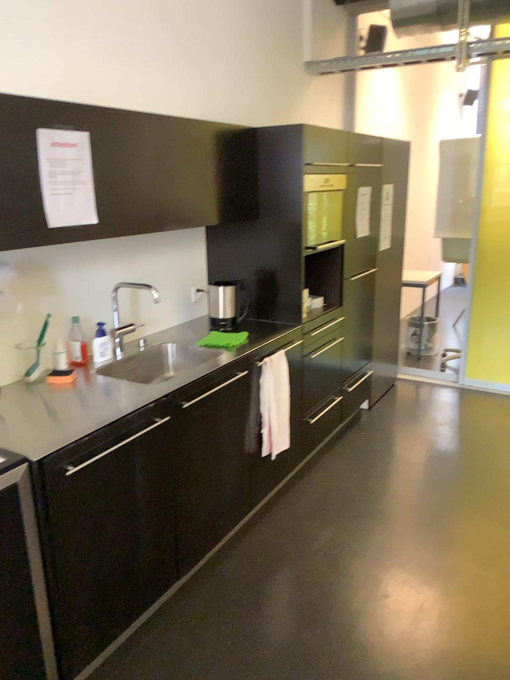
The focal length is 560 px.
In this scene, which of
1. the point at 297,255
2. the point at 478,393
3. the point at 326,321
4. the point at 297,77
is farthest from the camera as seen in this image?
the point at 478,393

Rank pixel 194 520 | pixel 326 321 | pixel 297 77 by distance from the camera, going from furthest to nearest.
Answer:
1. pixel 297 77
2. pixel 326 321
3. pixel 194 520

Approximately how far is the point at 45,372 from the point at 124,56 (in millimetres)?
1405

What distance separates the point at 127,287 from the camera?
2680 mm

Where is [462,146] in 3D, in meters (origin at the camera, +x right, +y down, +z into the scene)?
(1.60, -1.44, 4.34)

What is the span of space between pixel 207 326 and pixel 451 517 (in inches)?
60.5

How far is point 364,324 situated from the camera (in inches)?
154

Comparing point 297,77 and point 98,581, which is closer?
point 98,581

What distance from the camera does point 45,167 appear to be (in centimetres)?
176

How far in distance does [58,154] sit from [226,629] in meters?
1.78

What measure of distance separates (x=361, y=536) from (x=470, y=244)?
2519mm

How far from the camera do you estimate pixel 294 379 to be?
3049 mm

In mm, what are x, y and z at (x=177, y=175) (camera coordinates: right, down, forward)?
(-314, -650, 2330)

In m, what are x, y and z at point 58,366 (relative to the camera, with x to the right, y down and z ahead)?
(-0.79, 0.14, 2.28)

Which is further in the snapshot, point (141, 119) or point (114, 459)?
point (141, 119)

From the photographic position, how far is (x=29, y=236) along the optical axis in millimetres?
1757

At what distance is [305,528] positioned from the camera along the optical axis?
2709mm

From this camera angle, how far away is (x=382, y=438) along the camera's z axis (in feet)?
11.9

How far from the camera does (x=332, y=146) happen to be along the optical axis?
3.12m

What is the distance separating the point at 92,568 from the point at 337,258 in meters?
2.18

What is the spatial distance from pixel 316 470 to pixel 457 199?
99.1 inches

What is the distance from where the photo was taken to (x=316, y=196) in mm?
3043

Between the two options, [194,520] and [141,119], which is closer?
[141,119]
